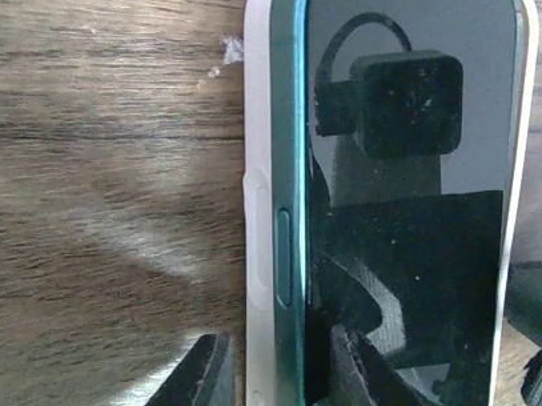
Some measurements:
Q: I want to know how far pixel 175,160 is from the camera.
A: It's roughly 3.7 inches from the lens.
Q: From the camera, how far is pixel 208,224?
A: Depth: 4.0 inches.
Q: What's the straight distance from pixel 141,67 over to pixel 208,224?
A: I get 1.2 inches.
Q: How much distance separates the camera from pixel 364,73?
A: It's about 3.5 inches away.
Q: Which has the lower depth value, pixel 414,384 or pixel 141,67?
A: pixel 141,67
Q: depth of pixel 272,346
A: The camera is 3.8 inches from pixel 272,346.
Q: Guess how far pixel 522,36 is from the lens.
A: The camera is 4.5 inches from pixel 522,36.
